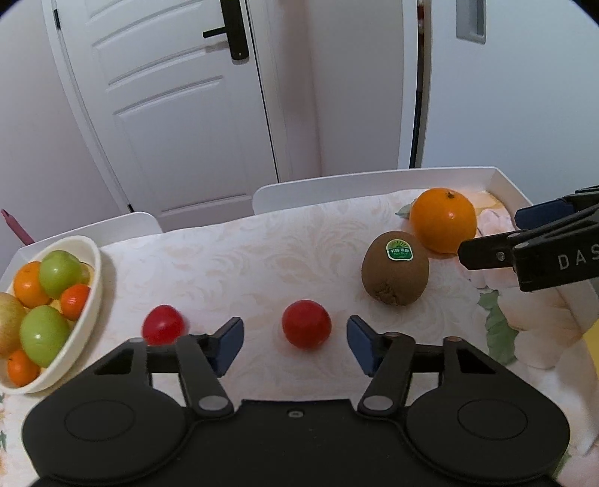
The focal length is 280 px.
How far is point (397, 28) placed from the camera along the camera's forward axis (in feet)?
0.686

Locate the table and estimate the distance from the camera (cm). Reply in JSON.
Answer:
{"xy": [240, 255], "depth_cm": 24.7}

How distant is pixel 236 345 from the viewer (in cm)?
12.4

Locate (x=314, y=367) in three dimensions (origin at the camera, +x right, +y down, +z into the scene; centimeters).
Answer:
(1.2, 7.1, 17.2)

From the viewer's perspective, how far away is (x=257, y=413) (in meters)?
0.058

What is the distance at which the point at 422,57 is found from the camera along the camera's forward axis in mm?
229

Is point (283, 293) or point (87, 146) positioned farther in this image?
point (87, 146)

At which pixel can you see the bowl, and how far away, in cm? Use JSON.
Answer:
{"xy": [88, 315], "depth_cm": 18.2}

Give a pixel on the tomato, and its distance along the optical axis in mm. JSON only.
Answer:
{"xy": [306, 324], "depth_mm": 170}

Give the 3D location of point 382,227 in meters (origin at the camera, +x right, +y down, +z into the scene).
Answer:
(0.080, -0.029, 0.251)

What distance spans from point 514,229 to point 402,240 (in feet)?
0.519

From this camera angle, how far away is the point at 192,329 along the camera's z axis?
201 millimetres

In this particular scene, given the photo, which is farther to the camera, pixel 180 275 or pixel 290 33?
pixel 290 33

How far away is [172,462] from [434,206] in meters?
0.227

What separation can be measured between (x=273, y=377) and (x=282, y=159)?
3.631 feet

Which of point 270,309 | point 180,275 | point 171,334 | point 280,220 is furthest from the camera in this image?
point 280,220

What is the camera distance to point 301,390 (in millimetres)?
162

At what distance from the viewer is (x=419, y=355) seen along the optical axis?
87 millimetres

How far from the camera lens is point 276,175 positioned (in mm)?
1212

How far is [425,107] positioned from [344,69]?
0.278 meters
